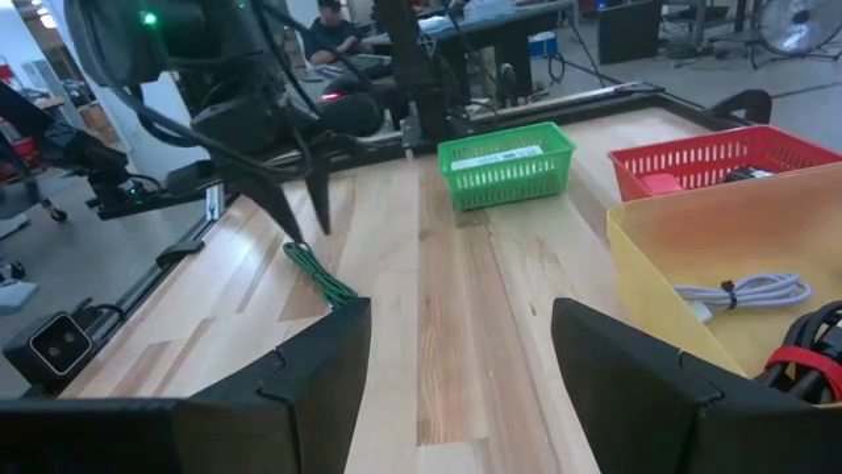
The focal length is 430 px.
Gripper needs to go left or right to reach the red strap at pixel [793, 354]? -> right
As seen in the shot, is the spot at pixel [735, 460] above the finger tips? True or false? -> false
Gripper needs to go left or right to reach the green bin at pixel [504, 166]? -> right
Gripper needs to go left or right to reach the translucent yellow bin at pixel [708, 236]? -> right
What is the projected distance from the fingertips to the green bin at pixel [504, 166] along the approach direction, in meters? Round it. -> 0.38 m
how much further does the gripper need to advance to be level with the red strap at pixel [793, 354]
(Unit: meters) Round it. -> 0.09 m
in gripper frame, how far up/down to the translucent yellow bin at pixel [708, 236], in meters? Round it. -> down by 0.06 m
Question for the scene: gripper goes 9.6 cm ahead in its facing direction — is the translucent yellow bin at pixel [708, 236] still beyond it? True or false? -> true
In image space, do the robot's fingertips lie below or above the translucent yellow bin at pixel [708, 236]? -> below
